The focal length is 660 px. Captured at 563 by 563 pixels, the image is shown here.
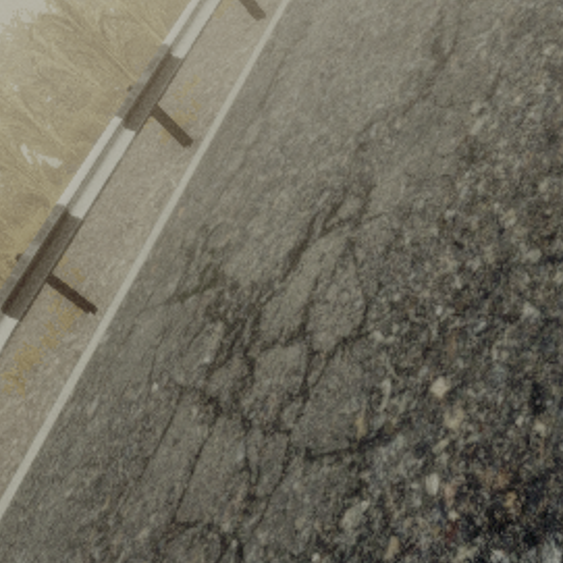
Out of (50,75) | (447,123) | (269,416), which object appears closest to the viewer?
(269,416)

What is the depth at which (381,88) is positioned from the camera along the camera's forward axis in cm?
501

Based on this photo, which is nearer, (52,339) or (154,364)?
(154,364)

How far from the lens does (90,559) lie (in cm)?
414

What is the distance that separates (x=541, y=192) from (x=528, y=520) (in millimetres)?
1615

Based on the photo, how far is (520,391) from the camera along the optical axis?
3.17m

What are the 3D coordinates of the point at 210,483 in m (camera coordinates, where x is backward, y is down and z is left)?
(-3.90, 1.08, 0.42)

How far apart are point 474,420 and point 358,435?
1.87 ft

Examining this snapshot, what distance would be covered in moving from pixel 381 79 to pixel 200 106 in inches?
105

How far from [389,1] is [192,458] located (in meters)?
4.08

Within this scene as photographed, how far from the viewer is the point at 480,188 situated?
3.91 meters

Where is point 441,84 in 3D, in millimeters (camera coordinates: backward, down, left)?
(-4608, -1374, -1076)

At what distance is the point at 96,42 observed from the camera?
807cm

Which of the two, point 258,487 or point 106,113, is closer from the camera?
point 258,487

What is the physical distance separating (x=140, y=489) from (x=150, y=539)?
0.34 metres

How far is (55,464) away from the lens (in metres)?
4.90

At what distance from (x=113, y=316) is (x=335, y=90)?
2.64m

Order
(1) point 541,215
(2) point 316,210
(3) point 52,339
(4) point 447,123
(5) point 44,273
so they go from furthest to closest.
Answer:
1. (3) point 52,339
2. (5) point 44,273
3. (2) point 316,210
4. (4) point 447,123
5. (1) point 541,215

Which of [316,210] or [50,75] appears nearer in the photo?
[316,210]

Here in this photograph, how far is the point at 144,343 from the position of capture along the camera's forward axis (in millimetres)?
5039

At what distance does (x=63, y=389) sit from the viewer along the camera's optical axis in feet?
17.8

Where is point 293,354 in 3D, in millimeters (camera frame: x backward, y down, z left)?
(-4048, 391, -43)

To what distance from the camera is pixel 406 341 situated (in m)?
3.65
